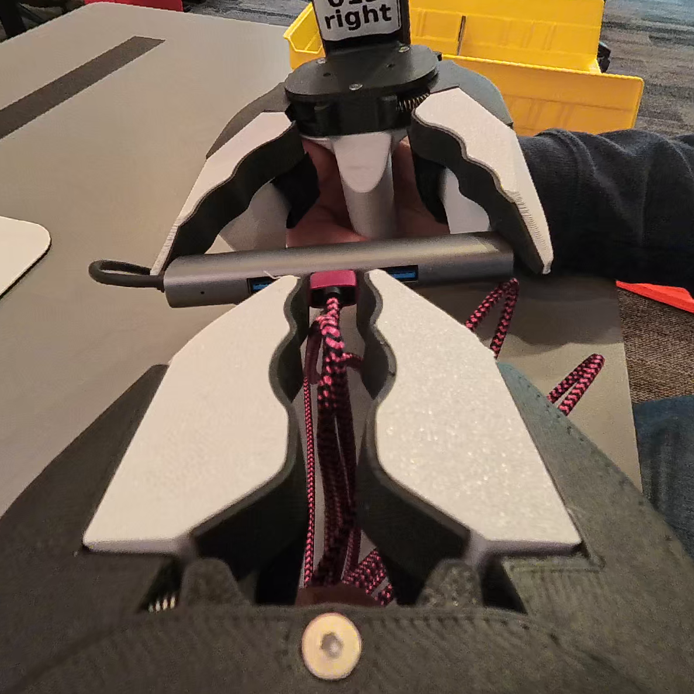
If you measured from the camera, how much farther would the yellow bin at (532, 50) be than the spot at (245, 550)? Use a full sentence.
Depth-wise, the yellow bin at (532, 50) exceeds the spot at (245, 550) by 43.9 centimetres.

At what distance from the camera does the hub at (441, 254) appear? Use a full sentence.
The estimated depth of the hub at (441, 254) from the camera is 14.7 centimetres.

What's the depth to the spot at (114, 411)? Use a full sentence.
Looking through the camera, the spot at (114, 411) is about 8.2 centimetres away.

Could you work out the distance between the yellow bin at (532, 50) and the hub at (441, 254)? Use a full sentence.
A string stretched from the yellow bin at (532, 50) to the hub at (441, 254) would measure 50.3 centimetres.

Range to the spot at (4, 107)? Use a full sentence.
Measured from the camera, the spot at (4, 107) is 48.2 centimetres away.

